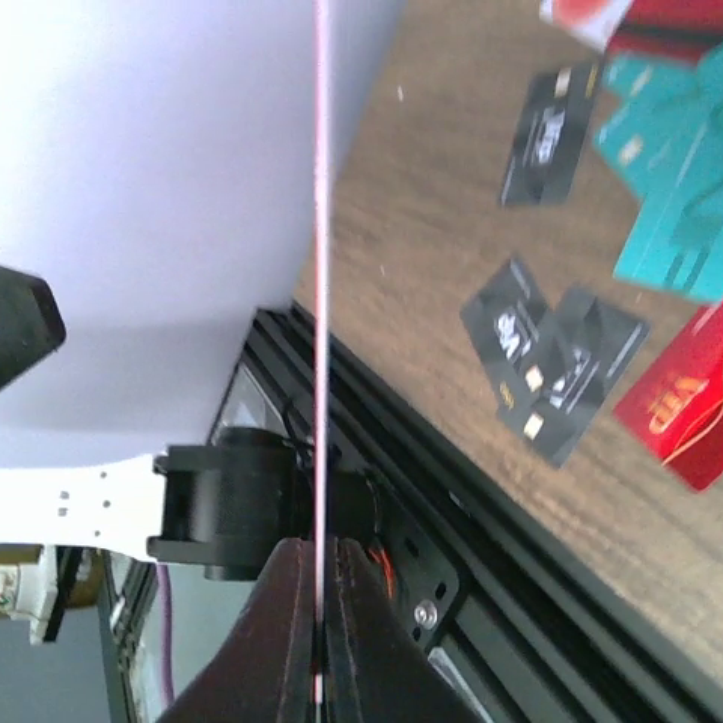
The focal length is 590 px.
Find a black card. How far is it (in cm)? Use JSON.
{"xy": [555, 121], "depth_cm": 34.6}
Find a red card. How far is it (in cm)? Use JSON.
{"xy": [719, 387], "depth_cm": 24.5}
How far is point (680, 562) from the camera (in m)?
0.246
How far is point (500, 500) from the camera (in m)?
0.334
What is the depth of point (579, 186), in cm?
32.4
